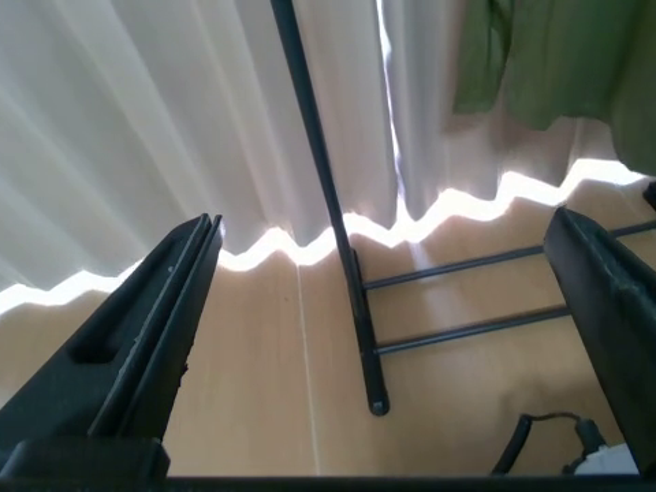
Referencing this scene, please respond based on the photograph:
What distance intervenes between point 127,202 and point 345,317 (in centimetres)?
53.3

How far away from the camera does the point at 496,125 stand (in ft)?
3.022

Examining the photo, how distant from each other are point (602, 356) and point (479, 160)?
934 millimetres

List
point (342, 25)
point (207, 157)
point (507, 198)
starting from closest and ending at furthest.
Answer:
1. point (342, 25)
2. point (207, 157)
3. point (507, 198)

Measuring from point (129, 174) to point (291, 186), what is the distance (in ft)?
1.093

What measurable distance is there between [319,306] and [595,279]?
0.905 m

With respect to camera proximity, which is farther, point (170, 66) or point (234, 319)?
point (234, 319)

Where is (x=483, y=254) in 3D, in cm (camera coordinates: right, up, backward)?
(36.5, -2.1, -102.9)

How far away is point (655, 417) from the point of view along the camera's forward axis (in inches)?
4.24

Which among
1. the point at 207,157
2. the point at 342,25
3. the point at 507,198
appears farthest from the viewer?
the point at 507,198

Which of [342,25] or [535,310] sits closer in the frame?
[342,25]

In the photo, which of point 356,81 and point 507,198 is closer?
point 356,81

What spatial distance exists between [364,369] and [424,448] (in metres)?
0.185

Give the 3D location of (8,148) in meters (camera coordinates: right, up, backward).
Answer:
(-0.588, 0.181, -0.838)

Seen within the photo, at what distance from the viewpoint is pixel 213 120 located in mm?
850

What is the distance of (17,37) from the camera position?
696 mm

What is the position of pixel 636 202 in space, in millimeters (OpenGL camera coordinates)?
(744, 104, -1027)

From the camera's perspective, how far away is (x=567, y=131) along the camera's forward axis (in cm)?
96.2

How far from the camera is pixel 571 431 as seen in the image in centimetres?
76.8

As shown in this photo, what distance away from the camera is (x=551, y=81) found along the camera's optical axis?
0.626 m

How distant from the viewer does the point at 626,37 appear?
1.831ft

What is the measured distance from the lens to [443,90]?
85.9 cm

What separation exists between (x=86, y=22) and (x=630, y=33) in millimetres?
779
